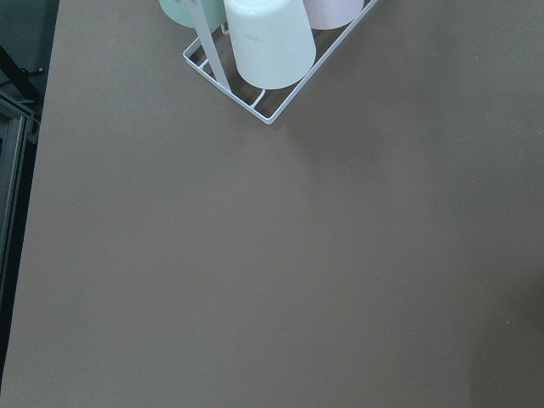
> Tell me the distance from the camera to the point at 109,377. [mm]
402 mm.
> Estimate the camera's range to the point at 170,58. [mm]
469 mm.
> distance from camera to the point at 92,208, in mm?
439 mm.
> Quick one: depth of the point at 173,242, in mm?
426 mm.
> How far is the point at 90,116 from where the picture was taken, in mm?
460 mm.
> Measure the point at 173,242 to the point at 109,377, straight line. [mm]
150 mm.
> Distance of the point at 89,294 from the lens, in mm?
420 mm.
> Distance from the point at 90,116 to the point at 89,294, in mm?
203 mm.
